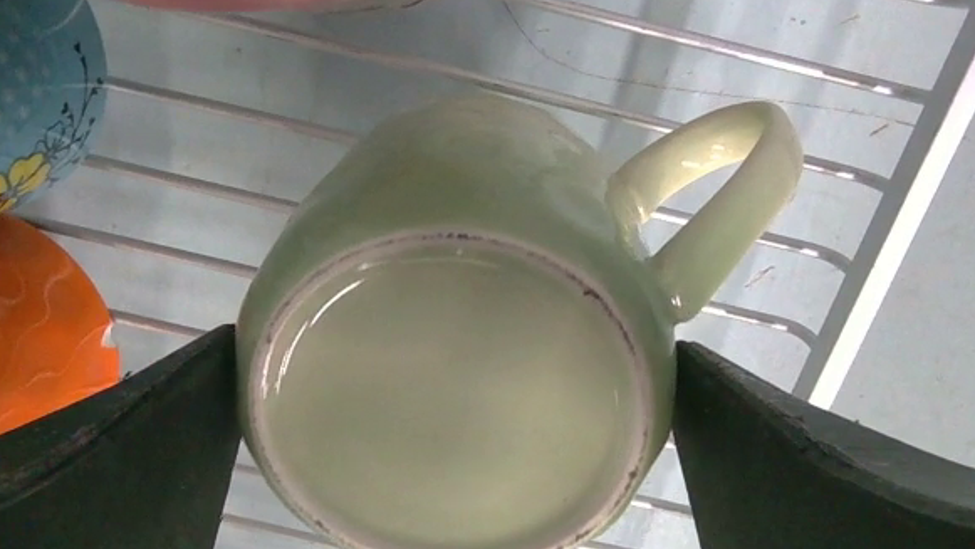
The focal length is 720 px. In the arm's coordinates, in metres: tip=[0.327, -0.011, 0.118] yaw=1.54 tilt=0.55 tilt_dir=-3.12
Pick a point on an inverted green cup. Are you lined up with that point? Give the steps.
Inverted green cup: at (452, 402)
Going straight down, the gripper lands at: (454, 355)
Gap right in the image ≈ 0.001 m
Gap up in the image ≈ 0.005 m, ignoring height (the point only appears below the landing spot because of the viewpoint)
Image right, in the arm's axes = (cos(yaw), sin(yaw)) = (cos(1.54), sin(1.54)) = (0.031, 1.000)
Image up, in the arm's axes = (-sin(yaw), cos(yaw)) = (-1.000, 0.031)
Move = gap right × image right + gap up × image up = 0.001 × (0.031, 1.000) + 0.005 × (-1.000, 0.031) = (-0.005, 0.001) m
New position = tip + move = (0.327, -0.011) + (-0.005, 0.001) = (0.322, -0.010) m
Distance to move = √((-0.005)² + 0.001²) = 0.005 m
Lined up (within 0.02 m)? 0.005 < 0.02, so yes
